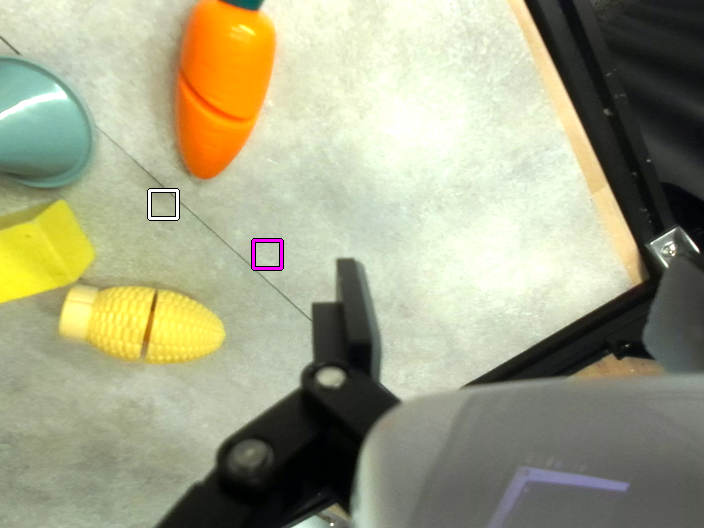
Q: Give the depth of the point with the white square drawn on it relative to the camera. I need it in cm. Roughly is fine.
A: About 24 cm.
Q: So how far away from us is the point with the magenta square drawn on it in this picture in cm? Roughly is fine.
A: I'd say 27 cm.
